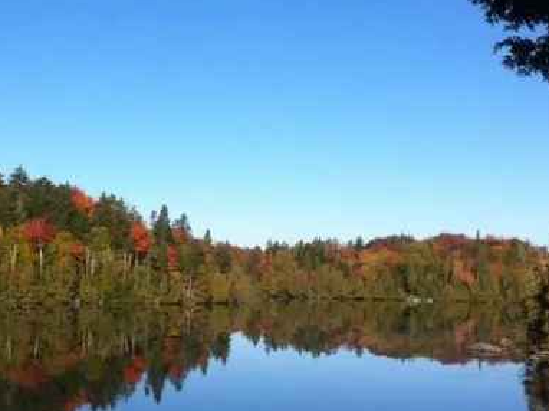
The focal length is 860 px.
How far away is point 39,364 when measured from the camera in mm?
57878

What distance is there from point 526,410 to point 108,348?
34924mm

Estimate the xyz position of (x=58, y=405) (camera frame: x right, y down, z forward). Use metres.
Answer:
(-10.87, 10.02, 43.41)

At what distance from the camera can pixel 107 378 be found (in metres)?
53.2

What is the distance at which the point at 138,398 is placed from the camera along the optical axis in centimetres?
4689

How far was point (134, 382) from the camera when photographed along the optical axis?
171ft

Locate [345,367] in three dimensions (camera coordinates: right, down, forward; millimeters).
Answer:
(5581, 12750, 69524)

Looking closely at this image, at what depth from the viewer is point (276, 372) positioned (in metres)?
63.9

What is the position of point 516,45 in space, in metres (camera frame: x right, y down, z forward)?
(3.94, -2.62, 14.02)

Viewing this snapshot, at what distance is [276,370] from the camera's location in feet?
216

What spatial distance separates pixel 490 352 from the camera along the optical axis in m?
81.0

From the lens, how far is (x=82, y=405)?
144 feet

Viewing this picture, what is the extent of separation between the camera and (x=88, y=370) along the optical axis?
56.8m
